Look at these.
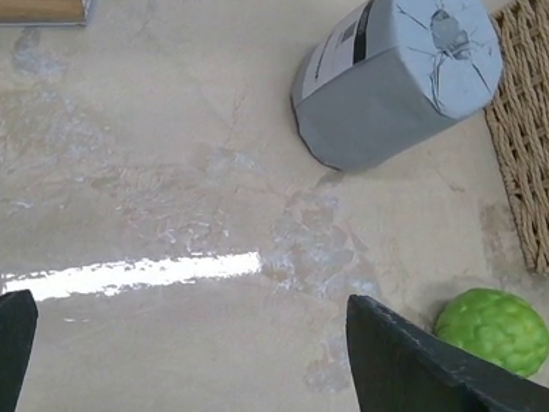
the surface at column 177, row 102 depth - 38.7 centimeters
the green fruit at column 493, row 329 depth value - 40.1 centimeters
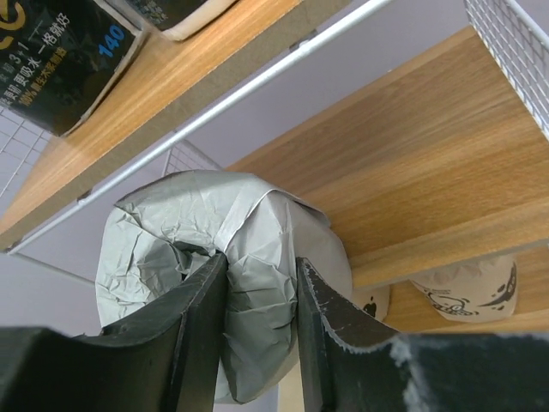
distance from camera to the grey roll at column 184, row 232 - 14.4 centimeters
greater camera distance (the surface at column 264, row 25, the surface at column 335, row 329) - the surface at column 264, row 25
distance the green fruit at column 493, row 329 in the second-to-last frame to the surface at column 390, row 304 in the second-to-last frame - 7.3 centimeters
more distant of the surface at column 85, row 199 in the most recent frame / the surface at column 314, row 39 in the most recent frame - the surface at column 85, row 199 in the most recent frame
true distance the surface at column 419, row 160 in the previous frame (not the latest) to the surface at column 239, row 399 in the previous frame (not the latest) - 26.0 centimeters
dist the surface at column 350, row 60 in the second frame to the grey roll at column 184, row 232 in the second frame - 33.9 centimeters
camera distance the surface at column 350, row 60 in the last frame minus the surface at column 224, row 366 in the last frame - 27.6 centimeters
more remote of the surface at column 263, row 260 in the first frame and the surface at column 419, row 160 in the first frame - the surface at column 419, row 160 in the first frame
